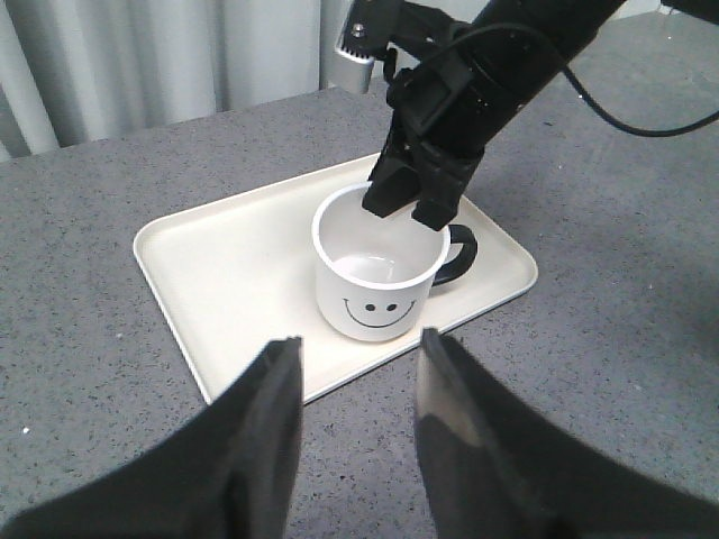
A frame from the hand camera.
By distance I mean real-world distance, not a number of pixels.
Going straight from the spot at (404,366) to the spot at (254,161) covers 283 millimeters.
Going straight from the spot at (520,208) to the spot at (140,188) covers 377 millimeters.
Going straight from the spot at (452,157) to the spot at (398,352) covers 152 millimeters.
The spot at (404,366) is at a depth of 414 millimeters.
The image puts the spot at (398,352) at a depth of 406 millimeters.
In the depth comparison of the spot at (111,492) and the spot at (140,188), the closer one is the spot at (111,492).
